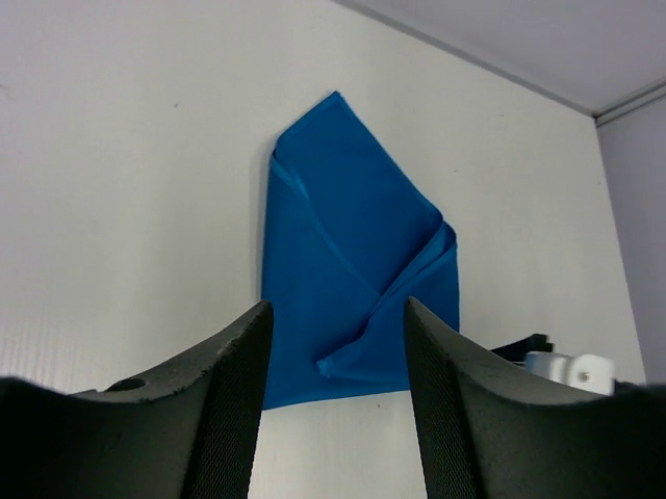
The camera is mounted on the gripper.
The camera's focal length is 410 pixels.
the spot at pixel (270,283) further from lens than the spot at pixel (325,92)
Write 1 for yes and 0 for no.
0

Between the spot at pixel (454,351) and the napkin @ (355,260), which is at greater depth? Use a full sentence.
Between the spot at pixel (454,351) and the napkin @ (355,260), the object deeper in the scene is the napkin @ (355,260).

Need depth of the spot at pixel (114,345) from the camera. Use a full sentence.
The camera sees the spot at pixel (114,345) at a depth of 31.4 cm.

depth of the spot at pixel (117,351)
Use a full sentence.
The spot at pixel (117,351) sits 31.4 cm from the camera.

